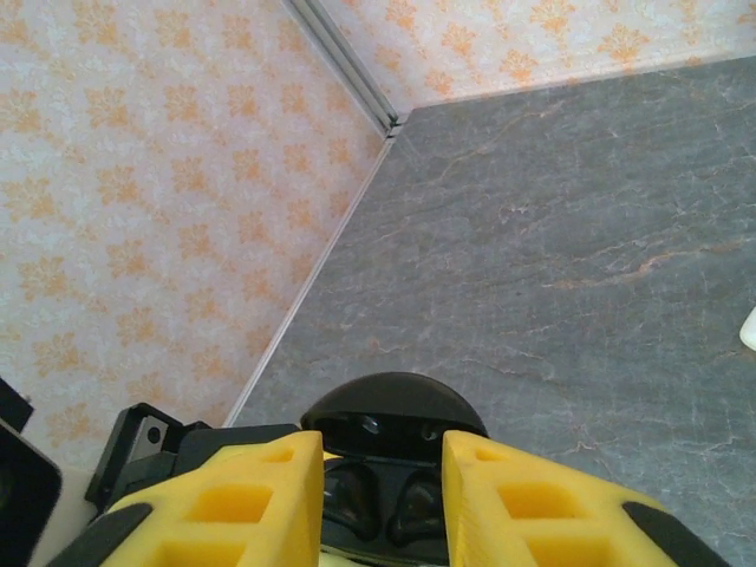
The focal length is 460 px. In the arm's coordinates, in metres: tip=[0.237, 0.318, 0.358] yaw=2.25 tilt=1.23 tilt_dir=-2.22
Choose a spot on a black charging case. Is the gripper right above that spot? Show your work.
Black charging case: pixel (396, 415)
Spot straight below the gripper: (428, 476)
Gap right in the image: about -0.002 m
Gap up in the image: about 0.010 m
Image right, in the arm's axes = (cos(yaw), sin(yaw)) = (cos(2.25), sin(2.25)) = (-0.628, 0.778)
Image up, in the arm's axes = (-sin(yaw), cos(yaw)) = (-0.778, -0.628)
Move = gap right * image right + gap up * image up = -0.002 * (-0.628, 0.778) + 0.010 * (-0.778, -0.628) = (-0.007, -0.008) m
New position = tip + move = (0.237, 0.318) + (-0.007, -0.008) = (0.230, 0.310) m
Length of the move = sqrt((-0.007)^2 + (-0.008)^2) = 0.011 m
Lined up (within 0.02 m)? 0.011 < 0.02, so yes
